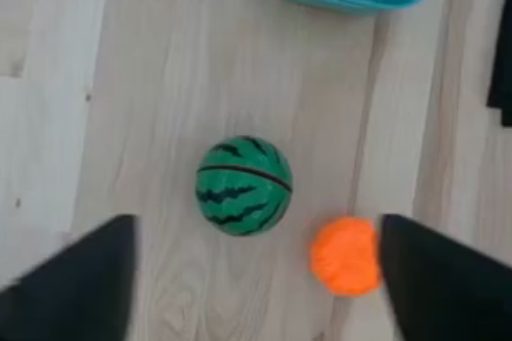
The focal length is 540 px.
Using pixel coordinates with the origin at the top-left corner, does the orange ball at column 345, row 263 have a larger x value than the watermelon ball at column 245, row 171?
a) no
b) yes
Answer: b) yes
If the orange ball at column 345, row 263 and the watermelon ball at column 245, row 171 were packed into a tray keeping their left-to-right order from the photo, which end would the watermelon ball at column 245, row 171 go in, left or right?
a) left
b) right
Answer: a) left
